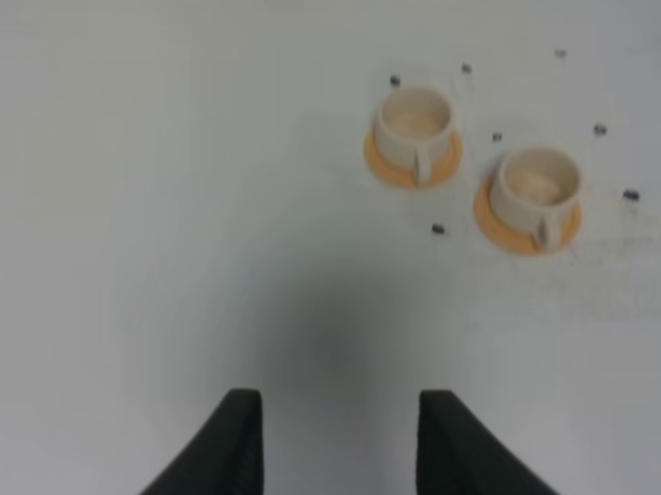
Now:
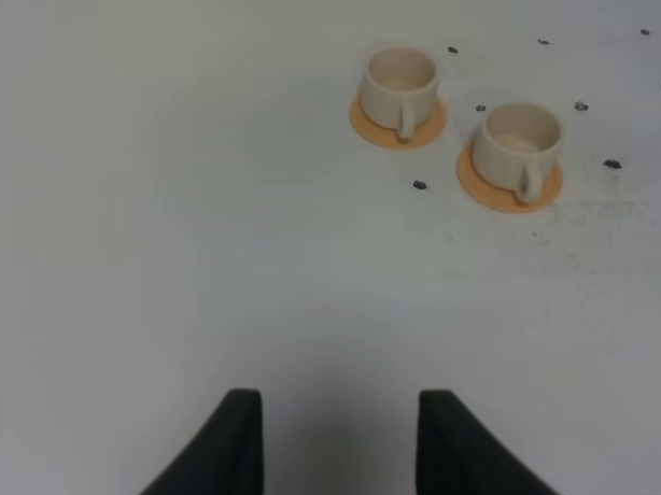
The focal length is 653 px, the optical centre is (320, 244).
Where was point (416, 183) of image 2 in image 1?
[433, 226]
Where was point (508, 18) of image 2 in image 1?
[522, 25]
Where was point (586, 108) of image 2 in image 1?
[605, 130]
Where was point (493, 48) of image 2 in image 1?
[508, 63]
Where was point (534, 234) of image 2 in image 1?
[553, 280]
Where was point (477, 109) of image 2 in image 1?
[493, 137]
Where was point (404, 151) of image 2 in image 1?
[420, 191]
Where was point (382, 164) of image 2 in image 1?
[400, 207]
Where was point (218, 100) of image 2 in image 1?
[231, 142]
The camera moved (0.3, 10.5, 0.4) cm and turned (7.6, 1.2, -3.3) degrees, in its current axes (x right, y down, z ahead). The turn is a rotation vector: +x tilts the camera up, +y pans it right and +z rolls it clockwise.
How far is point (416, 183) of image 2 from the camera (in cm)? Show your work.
In image 1: (433, 226)
Lens distortion: small
Without the rotation = (433, 226) rotated by (-7.6, -1.2, 3.3) degrees = (418, 319)
Parallax in y = 319 − 183 = 136 px
Pixels from centre = 319 − 244 = 75 px
Depth = (focal length × move down − pixels from centre × move ahead) / parallax = (653 × 10.5 − 75 × 0.4) / 136 = (6856.5 − 30) / 136 = 6826.5 / 136 = 50.2 cm
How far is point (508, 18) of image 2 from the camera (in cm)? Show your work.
In image 1: (522, 25)
Lens distortion: small
Without the rotation = (522, 25) rotated by (-7.6, -1.2, 3.3) degrees = (510, 130)
Parallax in y = 130 − 18 = 112 px
Pixels from centre = 130 − 244 = -114 px
Depth = (focal length × move down − pixels from centre × move ahead) / parallax = (653 × 10.5 − (-114) × 0.4) / 112 = (6856.5 − (-45.6)) / 112 = 6902.1 / 112 = 61.6 cm
